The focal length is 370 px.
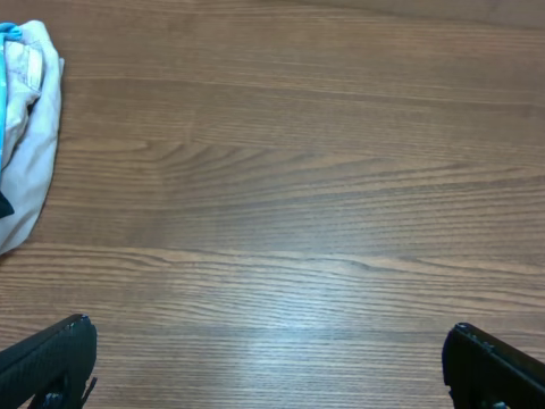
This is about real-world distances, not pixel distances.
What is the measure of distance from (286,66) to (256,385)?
1.213 ft

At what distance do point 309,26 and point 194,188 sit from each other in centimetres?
29.3

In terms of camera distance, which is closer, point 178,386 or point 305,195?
point 178,386

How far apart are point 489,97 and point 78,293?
1.775ft

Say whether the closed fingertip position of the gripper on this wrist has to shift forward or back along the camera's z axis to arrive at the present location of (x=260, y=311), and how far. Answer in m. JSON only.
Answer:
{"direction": "forward", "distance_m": 0.246}

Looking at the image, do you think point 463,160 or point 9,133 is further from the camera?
point 463,160

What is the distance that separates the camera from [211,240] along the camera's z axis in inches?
14.35

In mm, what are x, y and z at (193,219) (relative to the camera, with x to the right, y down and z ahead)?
(-79, 15, 372)

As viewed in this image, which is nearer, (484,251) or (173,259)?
(173,259)

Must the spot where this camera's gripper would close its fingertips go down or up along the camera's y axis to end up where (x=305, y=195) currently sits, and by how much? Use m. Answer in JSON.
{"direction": "up", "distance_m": 0.043}

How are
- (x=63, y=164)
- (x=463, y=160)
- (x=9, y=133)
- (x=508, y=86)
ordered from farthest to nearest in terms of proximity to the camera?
(x=508, y=86), (x=463, y=160), (x=63, y=164), (x=9, y=133)

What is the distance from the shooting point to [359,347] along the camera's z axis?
337 mm

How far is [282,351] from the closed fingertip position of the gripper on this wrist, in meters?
0.252

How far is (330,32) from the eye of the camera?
51.0 cm

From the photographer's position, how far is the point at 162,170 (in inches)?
15.40

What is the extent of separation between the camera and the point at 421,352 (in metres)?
0.341

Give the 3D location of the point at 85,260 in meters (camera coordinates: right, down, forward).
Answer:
(-0.174, 0.052, 0.342)

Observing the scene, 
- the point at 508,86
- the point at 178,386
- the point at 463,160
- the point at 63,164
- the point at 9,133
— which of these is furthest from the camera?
the point at 508,86

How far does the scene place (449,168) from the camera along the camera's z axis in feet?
1.421

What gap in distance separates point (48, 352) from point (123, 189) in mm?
323

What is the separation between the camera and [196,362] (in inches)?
12.46

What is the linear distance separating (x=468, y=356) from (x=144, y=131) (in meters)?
0.392

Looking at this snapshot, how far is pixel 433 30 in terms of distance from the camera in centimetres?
53.7

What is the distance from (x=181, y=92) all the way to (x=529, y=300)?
1.453 feet

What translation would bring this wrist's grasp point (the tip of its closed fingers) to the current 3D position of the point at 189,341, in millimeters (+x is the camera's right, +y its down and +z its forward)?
(-72, 86, 228)

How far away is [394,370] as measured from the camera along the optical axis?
33.1cm

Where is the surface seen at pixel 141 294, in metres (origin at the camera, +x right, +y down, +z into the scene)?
(-0.119, 0.082, 0.335)
